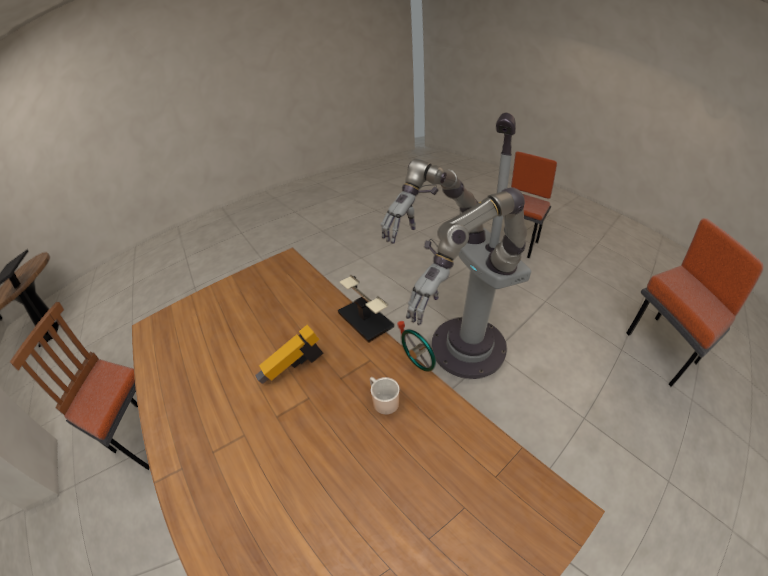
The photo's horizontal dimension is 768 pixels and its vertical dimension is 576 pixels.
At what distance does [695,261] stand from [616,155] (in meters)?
2.838

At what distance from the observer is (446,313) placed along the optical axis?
2.401 metres

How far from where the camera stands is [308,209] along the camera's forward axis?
409.4 centimetres

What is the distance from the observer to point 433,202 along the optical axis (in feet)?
13.362

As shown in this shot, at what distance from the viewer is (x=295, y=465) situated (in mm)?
792

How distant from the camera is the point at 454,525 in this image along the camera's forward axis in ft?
2.090

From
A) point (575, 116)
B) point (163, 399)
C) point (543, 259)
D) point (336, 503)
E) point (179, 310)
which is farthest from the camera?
point (575, 116)

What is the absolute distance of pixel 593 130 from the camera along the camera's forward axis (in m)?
3.643

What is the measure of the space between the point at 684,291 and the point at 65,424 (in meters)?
5.057

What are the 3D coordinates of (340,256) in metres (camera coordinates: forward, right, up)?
(3.109, -0.440, 0.319)

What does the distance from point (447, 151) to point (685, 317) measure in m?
5.897

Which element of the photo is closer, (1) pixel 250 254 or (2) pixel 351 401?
(2) pixel 351 401

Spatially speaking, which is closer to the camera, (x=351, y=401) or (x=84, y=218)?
(x=351, y=401)

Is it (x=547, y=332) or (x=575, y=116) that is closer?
(x=547, y=332)

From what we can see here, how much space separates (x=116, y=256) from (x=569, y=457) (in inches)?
233.12

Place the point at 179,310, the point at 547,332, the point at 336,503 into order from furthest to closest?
1. the point at 547,332
2. the point at 179,310
3. the point at 336,503

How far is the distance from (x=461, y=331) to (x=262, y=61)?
15.713 ft

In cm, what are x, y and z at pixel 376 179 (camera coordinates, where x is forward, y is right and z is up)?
(490.6, -12.4, 178.9)

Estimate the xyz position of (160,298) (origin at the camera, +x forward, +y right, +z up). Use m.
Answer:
(2.715, -2.384, -0.112)

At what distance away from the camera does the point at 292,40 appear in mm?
3720

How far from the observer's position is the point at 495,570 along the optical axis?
0.518 meters

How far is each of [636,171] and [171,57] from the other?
6.990 metres

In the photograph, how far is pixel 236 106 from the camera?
382.3cm
